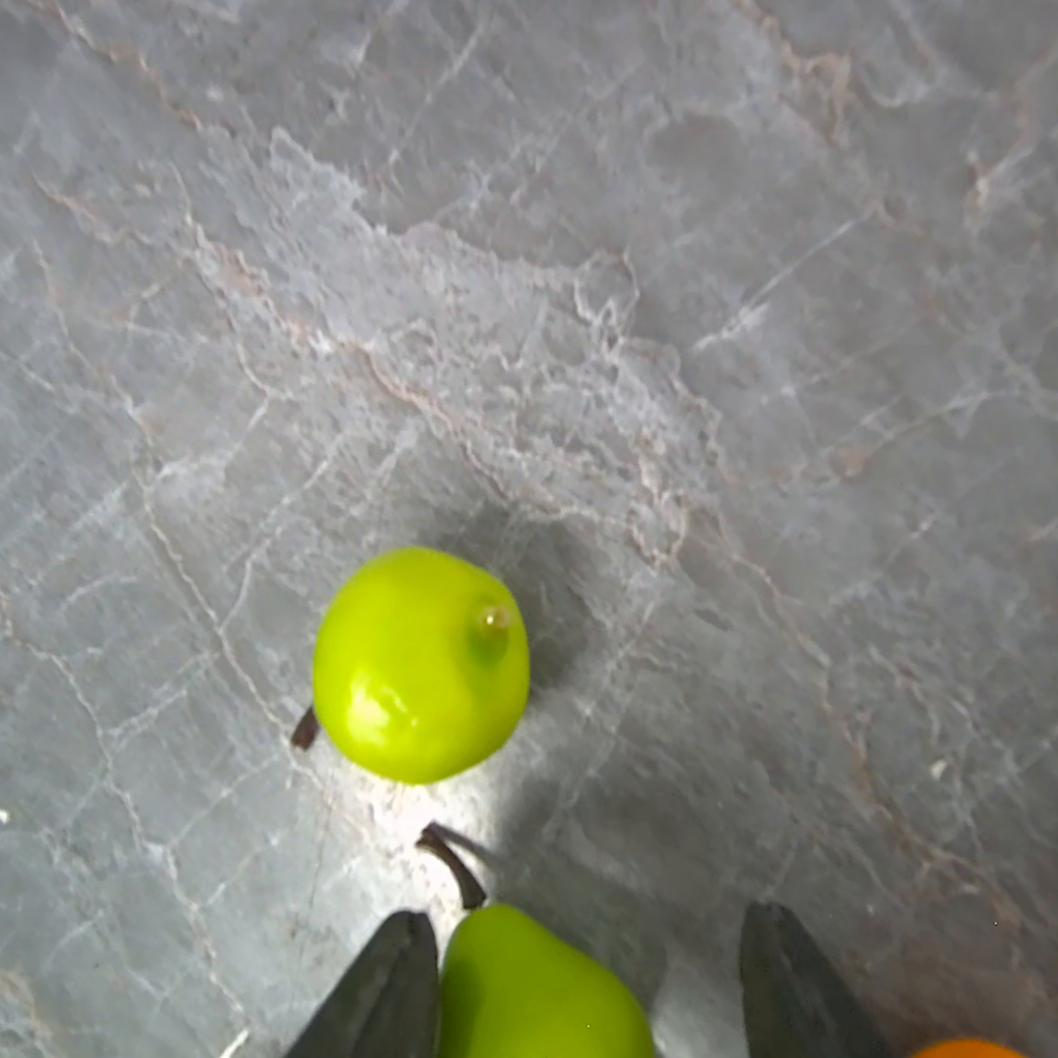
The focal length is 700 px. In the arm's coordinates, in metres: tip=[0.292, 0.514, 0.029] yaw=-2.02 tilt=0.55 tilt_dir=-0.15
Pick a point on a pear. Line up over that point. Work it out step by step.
Pear: at (548, 1043)
Where the gripper would land: (590, 944)
Error right in the picture ≈ -0.003 m
Error up in the picture ≈ -0.007 m
Picture right, in the arm's axes = (cos(yaw), sin(yaw)) = (cos(-2.02), sin(-2.02)) = (-0.434, -0.901)
Picture up, in the arm's axes = (-sin(yaw), cos(yaw)) = (0.901, -0.434)
Move = error right * picture right + error up * picture up = -0.003 * (-0.434, -0.901) + (-0.007) * (0.901, -0.434) = (-0.005, 0.006) m
Target = tip + move = (0.292, 0.514) + (-0.005, 0.006) = (0.287, 0.520) m
Distance to move = sqrt((-0.005)^2 + 0.006^2) = 0.008 m
Already lined up (within 0.02 m)? 0.008 < 0.02, so yes
